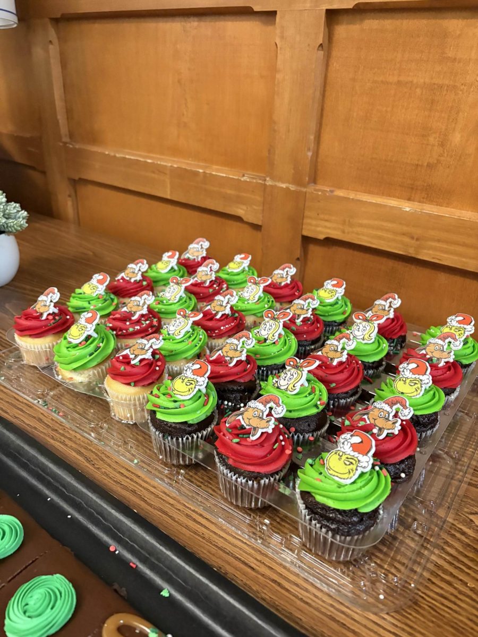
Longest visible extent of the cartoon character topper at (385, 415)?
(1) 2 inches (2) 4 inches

(1) 2 inches

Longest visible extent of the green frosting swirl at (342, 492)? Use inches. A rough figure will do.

3 inches

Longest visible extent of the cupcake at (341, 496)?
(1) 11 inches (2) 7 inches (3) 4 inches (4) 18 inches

(3) 4 inches

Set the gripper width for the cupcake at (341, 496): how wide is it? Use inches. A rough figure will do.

3 inches

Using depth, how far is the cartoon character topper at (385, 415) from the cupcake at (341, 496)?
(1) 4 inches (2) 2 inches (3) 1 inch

(1) 4 inches

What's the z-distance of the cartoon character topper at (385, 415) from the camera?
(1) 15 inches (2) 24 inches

(2) 24 inches

